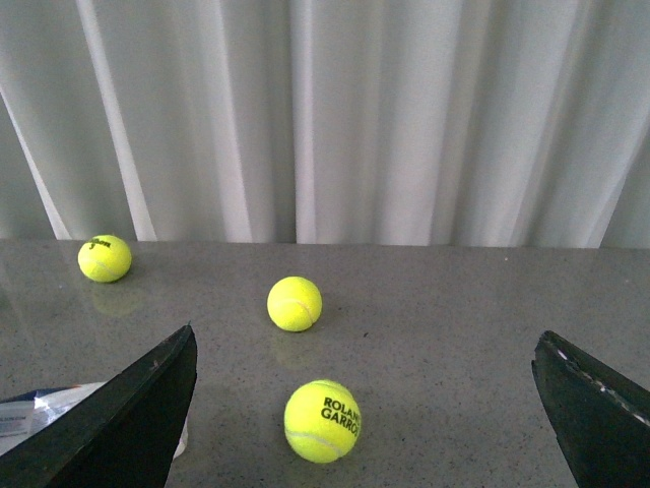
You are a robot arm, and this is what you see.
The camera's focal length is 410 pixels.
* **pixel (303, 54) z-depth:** 54.7 centimetres
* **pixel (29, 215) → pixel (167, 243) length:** 25.3 centimetres
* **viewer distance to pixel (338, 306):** 55.4 centimetres
